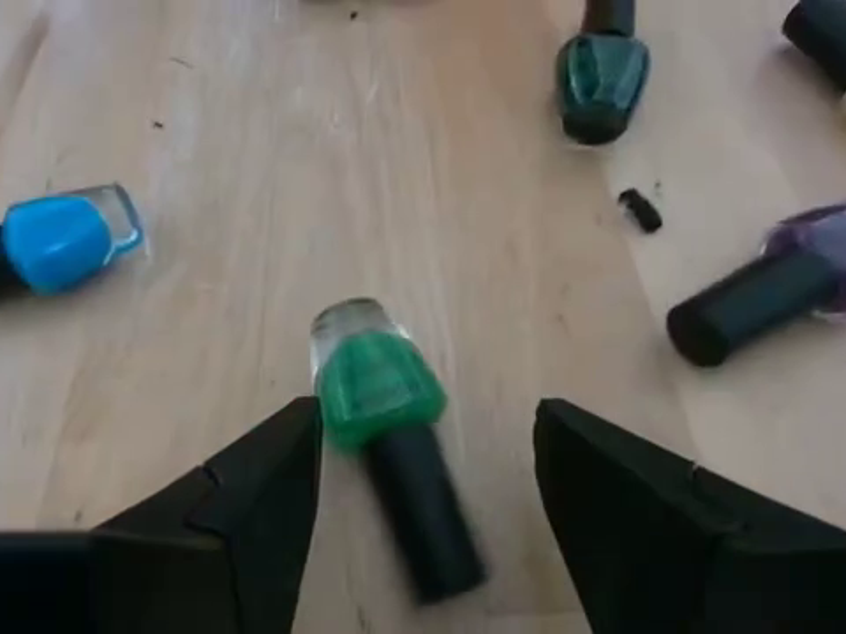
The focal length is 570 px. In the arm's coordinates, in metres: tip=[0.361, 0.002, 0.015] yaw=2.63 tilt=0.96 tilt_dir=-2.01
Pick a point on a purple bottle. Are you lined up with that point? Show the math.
Purple bottle: pixel (843, 252)
Going straight down, the gripper lands at: (424, 421)
Error right in the picture ≈ 0.089 m
Error up in the picture ≈ 0.033 m
Picture right, in the arm's axes = (cos(yaw), sin(yaw)) = (cos(2.63), sin(2.63)) = (-0.872, 0.490)
Picture up, in the arm's axes = (-sin(yaw), cos(yaw)) = (-0.490, -0.872)
Move = error right × picture right + error up × picture up = 0.089 × (-0.872, 0.490) + 0.033 × (-0.490, -0.872) = (-0.094, 0.015) m
Goal = tip + move = (0.361, 0.002) + (-0.094, 0.015) = (0.267, 0.017) m
Distance to move = √((-0.094)² + 0.015²) = 0.095 m
Lined up (within 0.02 m)? 0.095 ≥ 0.02, so no
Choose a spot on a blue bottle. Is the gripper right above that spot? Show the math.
Blue bottle: pixel (55, 243)
Going straight down, the gripper lands at: (424, 421)
Error right in the picture ≈ -0.089 m
Error up in the picture ≈ 0.049 m
Picture right, in the arm's axes = (cos(yaw), sin(yaw)) = (cos(2.63), sin(2.63)) = (-0.872, 0.490)
Picture up, in the arm's axes = (-sin(yaw), cos(yaw)) = (-0.490, -0.872)
Move = error right × picture right + error up × picture up = -0.089 × (-0.872, 0.490) + 0.049 × (-0.490, -0.872) = (0.054, -0.086) m
Goal = tip + move = (0.361, 0.002) + (0.054, -0.086) = (0.415, -0.084) m
Distance to move = √(0.054² + (-0.086)²) = 0.102 m
Lined up (within 0.02 m)? 0.102 ≥ 0.02, so no
